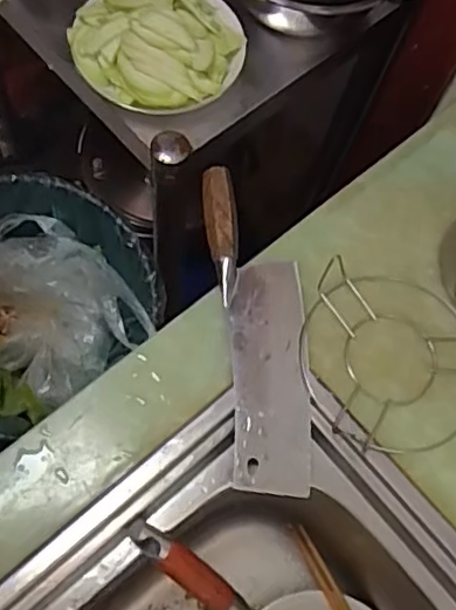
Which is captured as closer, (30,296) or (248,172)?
(30,296)

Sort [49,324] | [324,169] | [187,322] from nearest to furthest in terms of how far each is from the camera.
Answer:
[187,322] < [49,324] < [324,169]

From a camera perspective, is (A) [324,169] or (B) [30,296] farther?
(A) [324,169]

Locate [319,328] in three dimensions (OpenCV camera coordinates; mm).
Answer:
(82, 20, 623)

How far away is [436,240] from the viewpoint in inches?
25.26

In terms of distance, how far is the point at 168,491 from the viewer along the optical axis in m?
0.561

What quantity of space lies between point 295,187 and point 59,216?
0.582 metres

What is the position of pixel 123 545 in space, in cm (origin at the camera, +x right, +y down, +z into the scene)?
(-8.1, 18.2, 54.4)

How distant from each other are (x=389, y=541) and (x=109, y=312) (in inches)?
12.41

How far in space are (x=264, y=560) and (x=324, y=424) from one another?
224 millimetres

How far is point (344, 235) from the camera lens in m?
0.646

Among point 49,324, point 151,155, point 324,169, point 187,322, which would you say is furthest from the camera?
point 324,169

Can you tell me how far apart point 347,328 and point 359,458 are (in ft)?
0.359

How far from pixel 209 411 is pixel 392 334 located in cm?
17.6

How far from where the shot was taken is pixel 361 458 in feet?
1.887

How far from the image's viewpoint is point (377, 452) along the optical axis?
1.882 ft

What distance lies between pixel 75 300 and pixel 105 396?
176 millimetres

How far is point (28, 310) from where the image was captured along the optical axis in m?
0.759

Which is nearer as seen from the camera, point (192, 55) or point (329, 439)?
point (329, 439)

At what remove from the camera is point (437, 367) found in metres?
0.606

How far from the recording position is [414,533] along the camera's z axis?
1.858 feet

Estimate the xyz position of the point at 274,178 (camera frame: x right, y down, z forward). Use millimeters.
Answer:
(83, -227, 1205)

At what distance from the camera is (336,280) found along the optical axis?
0.614 m
